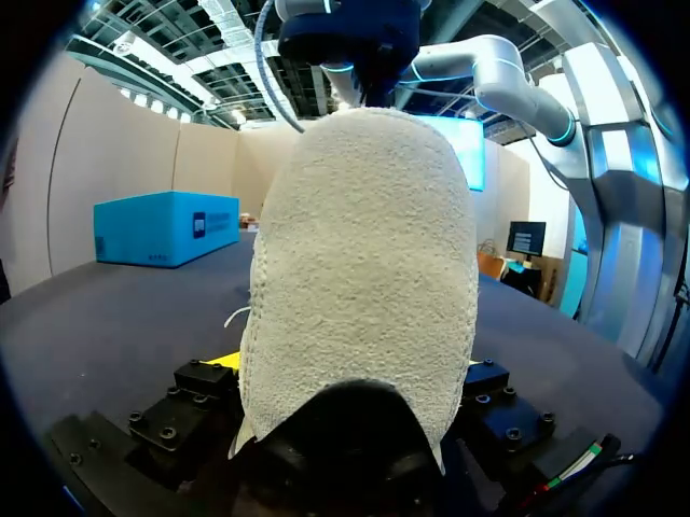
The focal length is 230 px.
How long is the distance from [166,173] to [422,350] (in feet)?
8.503

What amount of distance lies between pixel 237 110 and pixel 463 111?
5728 mm

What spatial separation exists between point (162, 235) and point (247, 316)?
27.7 centimetres

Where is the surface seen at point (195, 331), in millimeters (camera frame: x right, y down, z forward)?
(-132, 60, 167)

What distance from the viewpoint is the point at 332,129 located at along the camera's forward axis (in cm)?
6.0

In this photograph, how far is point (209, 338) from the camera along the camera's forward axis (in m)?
0.161

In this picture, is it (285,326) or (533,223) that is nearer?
(285,326)

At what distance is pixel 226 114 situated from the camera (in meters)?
4.582

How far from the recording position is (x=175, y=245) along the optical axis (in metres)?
0.333

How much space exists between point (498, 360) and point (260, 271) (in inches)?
7.64

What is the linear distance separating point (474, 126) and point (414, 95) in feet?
12.855

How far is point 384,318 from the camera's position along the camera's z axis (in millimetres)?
54

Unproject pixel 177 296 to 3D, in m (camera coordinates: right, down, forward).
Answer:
(-0.206, 0.041, 0.227)

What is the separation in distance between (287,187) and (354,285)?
0.033 m

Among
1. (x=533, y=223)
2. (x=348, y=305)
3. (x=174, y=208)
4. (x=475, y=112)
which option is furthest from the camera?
(x=475, y=112)

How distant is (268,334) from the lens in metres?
0.057

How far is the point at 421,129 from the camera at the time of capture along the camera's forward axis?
0.062 m

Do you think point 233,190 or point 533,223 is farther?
point 233,190

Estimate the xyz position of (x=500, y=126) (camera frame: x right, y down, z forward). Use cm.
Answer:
(348.7, -304.1, 344.4)

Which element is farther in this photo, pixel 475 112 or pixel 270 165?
pixel 475 112

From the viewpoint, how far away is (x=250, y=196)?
2.408 m

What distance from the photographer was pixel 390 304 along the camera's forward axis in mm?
54

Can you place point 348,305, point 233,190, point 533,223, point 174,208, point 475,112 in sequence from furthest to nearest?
point 475,112 → point 233,190 → point 533,223 → point 174,208 → point 348,305
